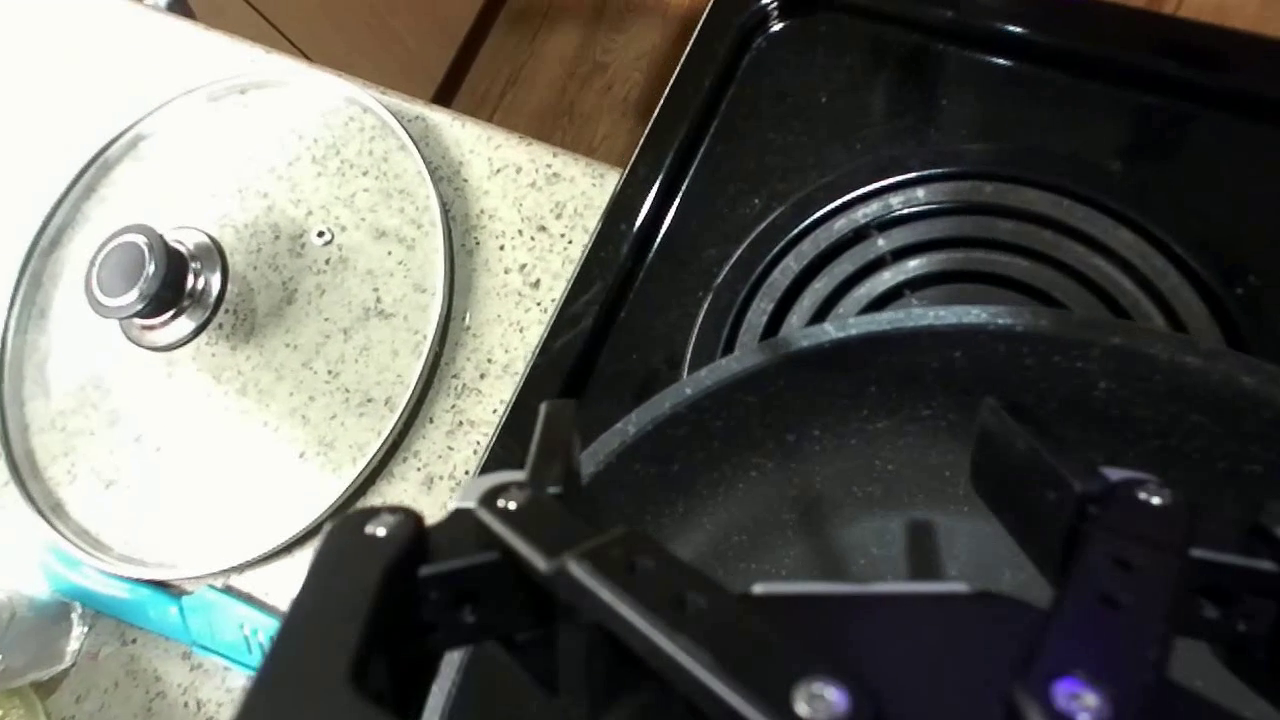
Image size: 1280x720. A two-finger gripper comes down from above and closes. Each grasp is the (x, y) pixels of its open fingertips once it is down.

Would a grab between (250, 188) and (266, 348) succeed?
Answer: No

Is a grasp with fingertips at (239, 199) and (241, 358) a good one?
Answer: No

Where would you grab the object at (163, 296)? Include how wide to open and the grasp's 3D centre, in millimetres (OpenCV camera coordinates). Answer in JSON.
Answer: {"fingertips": [[128, 360], [233, 225]], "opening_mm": 80, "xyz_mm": [-221, -33, 350]}

